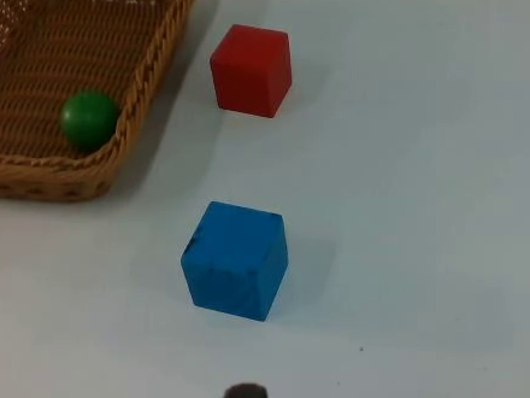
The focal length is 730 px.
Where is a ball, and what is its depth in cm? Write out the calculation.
Location: (89, 116)
Opposite edges: (67, 141), (110, 98)
Apparent size = sqrt((110 - 67)**2 + (141 - 98)**2) = 61 px
True size ~ 4.4 cm
Distance from the camera = focal length * true size / apparent size = 730 * 4.4 / 61 = 52.7 cm
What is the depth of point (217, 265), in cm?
42.9
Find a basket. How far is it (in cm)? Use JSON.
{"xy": [157, 41], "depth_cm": 55.6}
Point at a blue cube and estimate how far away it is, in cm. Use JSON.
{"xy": [236, 261], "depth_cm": 42.9}
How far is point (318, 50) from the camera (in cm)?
63.8
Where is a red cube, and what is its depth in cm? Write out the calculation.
Location: (252, 69)
Opposite edges: (243, 112), (258, 28)
Apparent size = sqrt((258 - 243)**2 + (112 - 28)**2) = 85 px
True size ~ 6.6 cm
Distance from the camera = focal length * true size / apparent size = 730 * 6.6 / 85 = 56.7 cm
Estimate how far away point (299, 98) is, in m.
0.598
